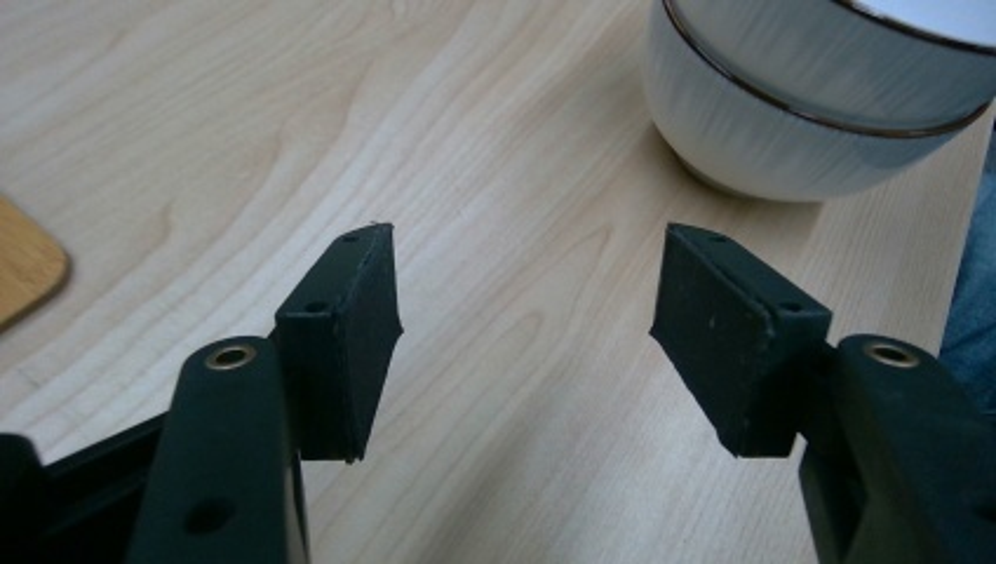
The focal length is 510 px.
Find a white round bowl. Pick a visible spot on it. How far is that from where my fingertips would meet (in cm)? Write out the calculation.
Where the fingertips would meet: at (520, 260), depth: about 10.8 cm
White round bowl: at (776, 156), depth: about 16.6 cm
Ahead = object depth - fingertip depth = 16.6 - 10.8 = 5.8 cm
Right of the fingertips: about 8.6 cm
Down from the fingertips: about -3.7 cm
Total distance = sqrt(ahead^2 + right^2 + down^2) = sqrt(5.8^2 + 8.6^2 + (-3.7)^2) = 11.0 cm
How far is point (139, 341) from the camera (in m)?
0.159
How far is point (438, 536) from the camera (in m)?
0.141
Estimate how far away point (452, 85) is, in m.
0.233
